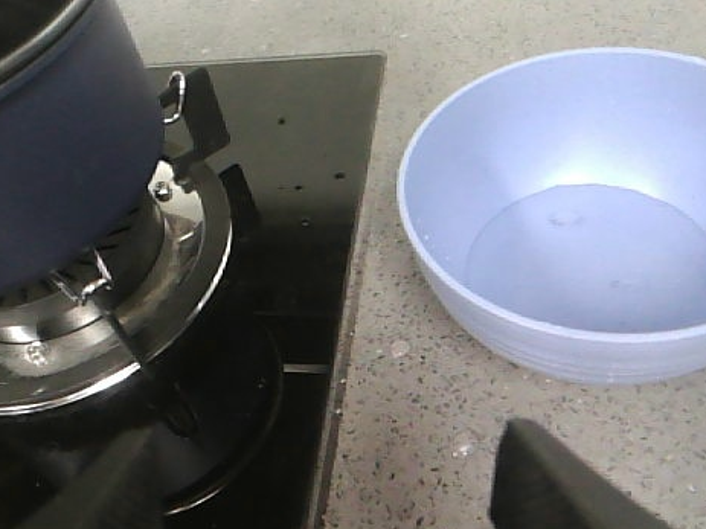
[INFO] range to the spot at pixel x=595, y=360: 0.24 m.
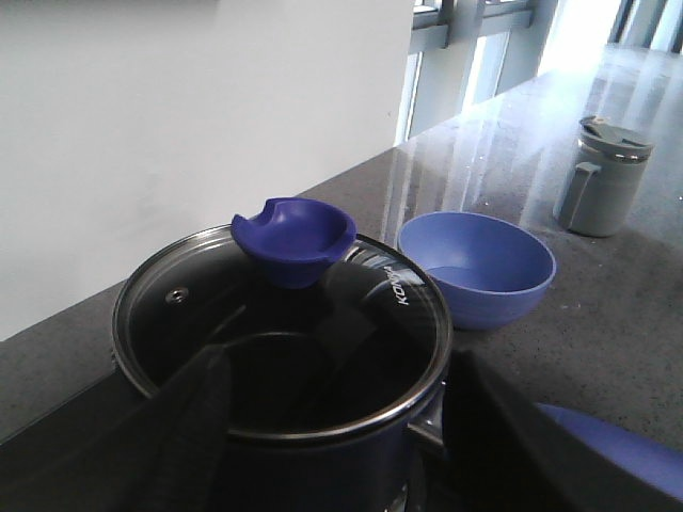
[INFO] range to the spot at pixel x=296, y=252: 0.26 m.
